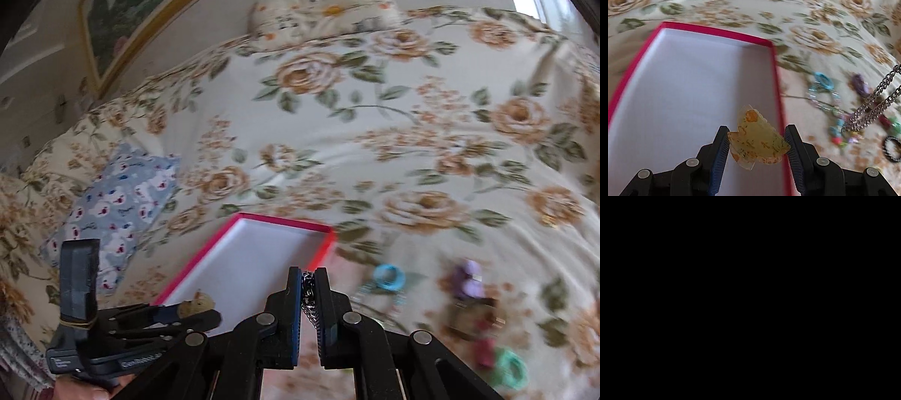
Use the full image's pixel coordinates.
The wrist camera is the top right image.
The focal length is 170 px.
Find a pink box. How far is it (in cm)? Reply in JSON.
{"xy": [777, 74], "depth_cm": 25.2}
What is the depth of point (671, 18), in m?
0.336
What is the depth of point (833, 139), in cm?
22.3
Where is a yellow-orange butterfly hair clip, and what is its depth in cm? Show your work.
Pixel: (758, 142)
Opposite edges: (737, 126), (774, 163)
Size in pixels = √((774 - 737)² + (163 - 126)²) = 52 px
Physical size ≈ 3.4 cm
Depth = focal length · physical size / size in pixels = 170 · 3.4 / 52 = 11.1 cm
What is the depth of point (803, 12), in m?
0.486
